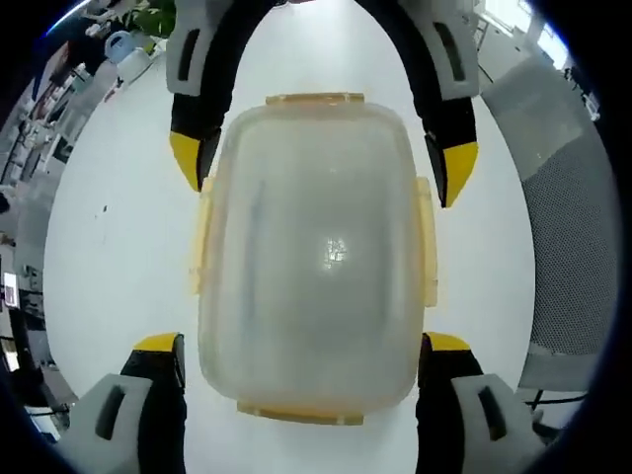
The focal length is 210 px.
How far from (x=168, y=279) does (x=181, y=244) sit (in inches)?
1.54

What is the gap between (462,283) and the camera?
0.470 feet

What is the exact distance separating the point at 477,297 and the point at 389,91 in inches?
9.56

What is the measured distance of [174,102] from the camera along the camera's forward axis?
7.2cm

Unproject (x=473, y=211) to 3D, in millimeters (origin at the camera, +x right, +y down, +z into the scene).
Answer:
(157, -26, 155)

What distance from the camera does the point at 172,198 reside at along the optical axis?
0.620ft

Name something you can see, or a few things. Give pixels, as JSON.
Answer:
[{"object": "white table", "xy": [109, 247]}, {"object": "clear plastic food container", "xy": [311, 252]}, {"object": "yellow latches", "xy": [426, 242]}]

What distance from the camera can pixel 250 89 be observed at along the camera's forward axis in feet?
0.698

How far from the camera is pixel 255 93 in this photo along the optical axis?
0.687ft

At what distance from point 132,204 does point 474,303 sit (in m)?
0.397

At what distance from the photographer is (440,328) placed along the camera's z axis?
13.8cm

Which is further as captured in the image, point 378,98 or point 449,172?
point 378,98

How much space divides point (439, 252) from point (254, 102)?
0.253 meters

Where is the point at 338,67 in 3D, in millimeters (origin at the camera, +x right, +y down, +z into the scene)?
(37, -229, 208)

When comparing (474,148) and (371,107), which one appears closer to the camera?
(474,148)

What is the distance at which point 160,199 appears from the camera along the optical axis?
0.191m

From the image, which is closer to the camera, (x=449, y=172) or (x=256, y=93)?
(x=449, y=172)

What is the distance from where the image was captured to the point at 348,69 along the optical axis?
20.6 cm
